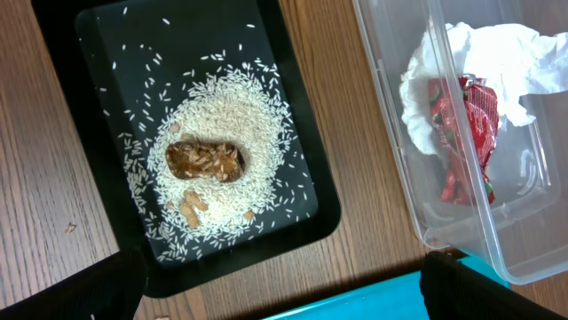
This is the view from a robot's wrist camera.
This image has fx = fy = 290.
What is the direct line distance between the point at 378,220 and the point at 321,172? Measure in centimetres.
9.1
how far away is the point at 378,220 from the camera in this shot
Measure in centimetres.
31.1
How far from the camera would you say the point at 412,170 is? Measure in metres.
0.310
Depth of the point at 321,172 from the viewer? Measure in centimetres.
27.7
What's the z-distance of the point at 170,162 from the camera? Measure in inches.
10.0
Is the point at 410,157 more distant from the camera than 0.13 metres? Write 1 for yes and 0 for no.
1
